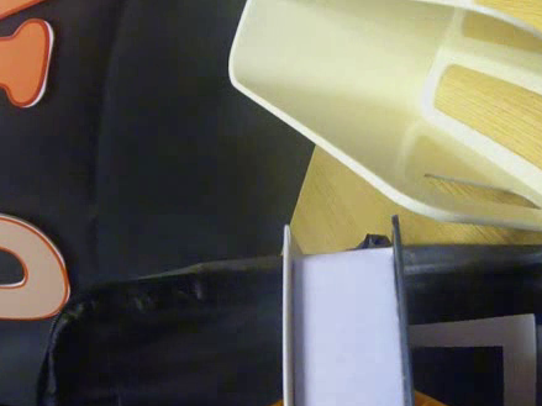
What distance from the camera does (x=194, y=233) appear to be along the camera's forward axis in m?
0.615

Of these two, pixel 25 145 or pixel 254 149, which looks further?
pixel 254 149

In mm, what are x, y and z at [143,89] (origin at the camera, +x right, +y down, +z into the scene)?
(-161, -159, 454)

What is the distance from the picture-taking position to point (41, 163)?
456mm

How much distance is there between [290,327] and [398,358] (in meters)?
0.036

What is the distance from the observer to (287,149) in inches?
22.99

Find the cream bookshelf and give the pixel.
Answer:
(473, 27)

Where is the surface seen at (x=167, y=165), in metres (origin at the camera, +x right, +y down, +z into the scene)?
(-0.143, -0.058, 0.529)

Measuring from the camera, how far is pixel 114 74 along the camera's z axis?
1.404 ft

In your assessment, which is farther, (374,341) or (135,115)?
(135,115)

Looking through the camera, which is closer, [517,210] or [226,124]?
[517,210]

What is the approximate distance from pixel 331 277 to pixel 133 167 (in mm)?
445

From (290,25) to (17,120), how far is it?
0.356 meters

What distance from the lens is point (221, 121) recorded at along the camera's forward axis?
1.703ft

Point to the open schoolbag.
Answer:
[163,360]

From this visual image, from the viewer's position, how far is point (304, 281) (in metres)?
0.131

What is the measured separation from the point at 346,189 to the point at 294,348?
1.363 ft

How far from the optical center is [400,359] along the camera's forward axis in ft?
0.348

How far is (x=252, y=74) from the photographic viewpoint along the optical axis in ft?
0.967
